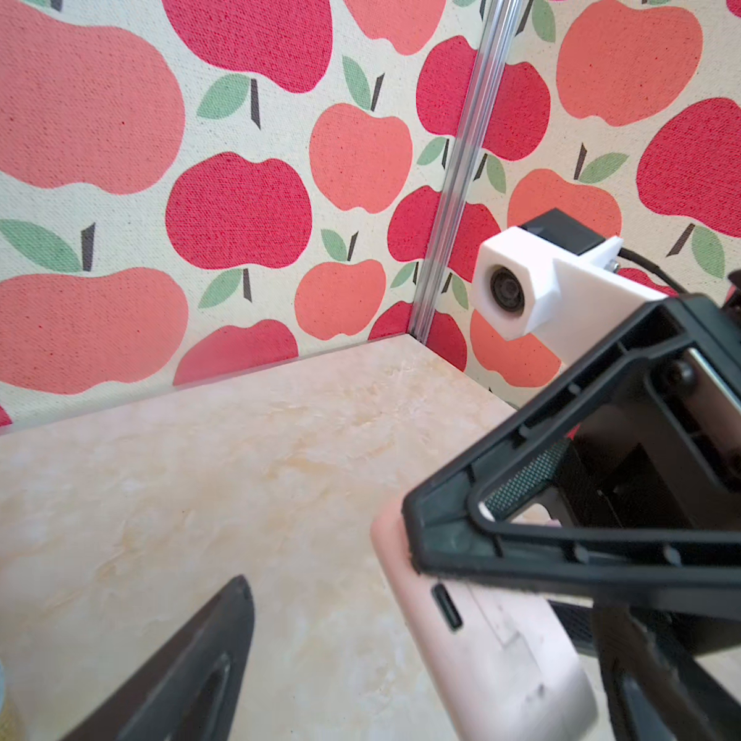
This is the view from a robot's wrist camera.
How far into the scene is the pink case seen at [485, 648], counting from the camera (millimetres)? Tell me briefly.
The camera is separated from the pink case seen at [485, 648] by 90 mm.
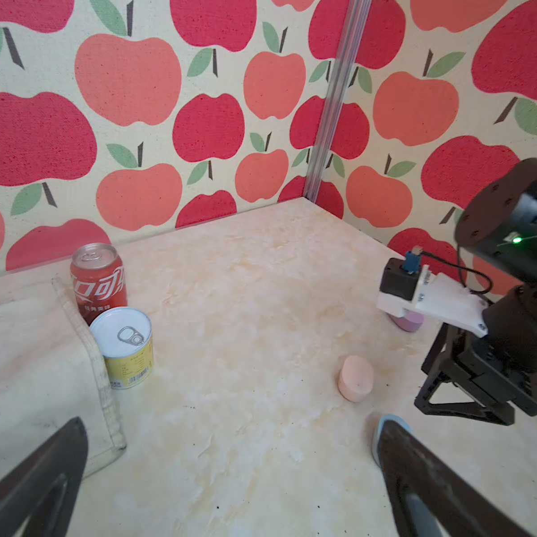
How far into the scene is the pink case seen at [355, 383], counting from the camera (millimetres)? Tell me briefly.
The camera is separated from the pink case seen at [355, 383] by 392 mm.
